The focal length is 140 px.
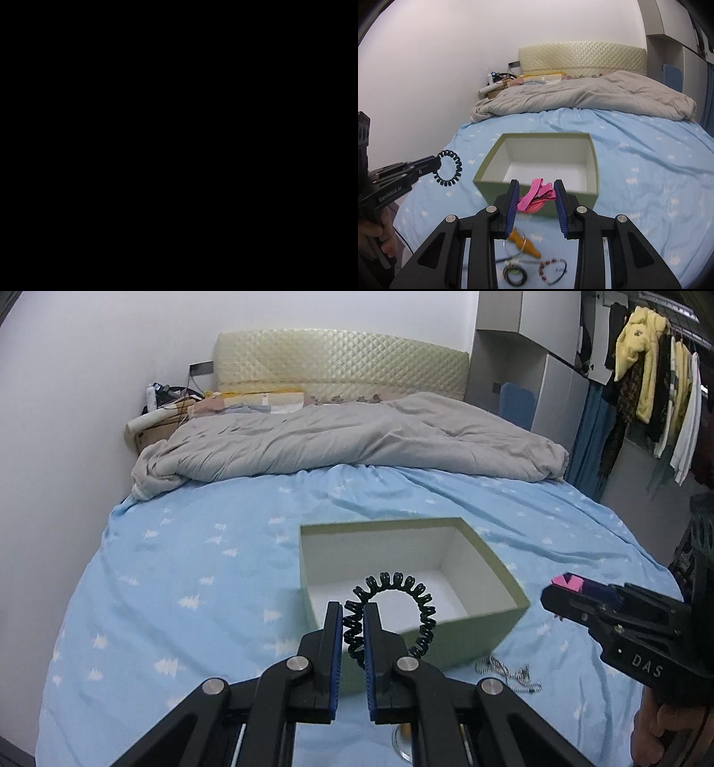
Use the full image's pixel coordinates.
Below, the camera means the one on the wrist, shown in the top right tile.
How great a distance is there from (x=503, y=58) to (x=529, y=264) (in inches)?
84.48

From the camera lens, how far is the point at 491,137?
0.616 m

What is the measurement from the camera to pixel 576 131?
51.4cm

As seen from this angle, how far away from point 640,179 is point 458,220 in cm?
41.3

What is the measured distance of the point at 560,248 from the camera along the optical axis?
0.212m

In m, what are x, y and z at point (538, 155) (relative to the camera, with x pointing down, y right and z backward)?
(0.019, 0.011, -0.404)

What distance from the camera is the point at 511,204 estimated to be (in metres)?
0.084

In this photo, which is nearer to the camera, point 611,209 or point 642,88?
point 611,209

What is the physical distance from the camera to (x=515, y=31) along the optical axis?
1.364 meters

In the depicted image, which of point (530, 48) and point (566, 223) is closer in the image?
point (566, 223)

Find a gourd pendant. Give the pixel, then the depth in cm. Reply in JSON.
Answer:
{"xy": [527, 244], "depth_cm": 21.2}

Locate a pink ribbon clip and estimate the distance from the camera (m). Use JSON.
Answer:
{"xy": [536, 195], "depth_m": 0.104}

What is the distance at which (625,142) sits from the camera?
1.360 feet

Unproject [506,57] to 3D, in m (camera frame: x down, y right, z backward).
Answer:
(-1.302, -0.403, -1.626)

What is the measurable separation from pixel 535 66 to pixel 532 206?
1.839 m

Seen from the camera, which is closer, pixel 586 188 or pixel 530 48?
pixel 586 188

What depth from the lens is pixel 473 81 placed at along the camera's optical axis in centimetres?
137.5

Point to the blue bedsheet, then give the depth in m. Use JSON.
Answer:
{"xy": [647, 178], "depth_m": 0.287}

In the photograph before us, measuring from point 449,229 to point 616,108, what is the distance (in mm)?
782

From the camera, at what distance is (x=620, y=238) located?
0.155ft
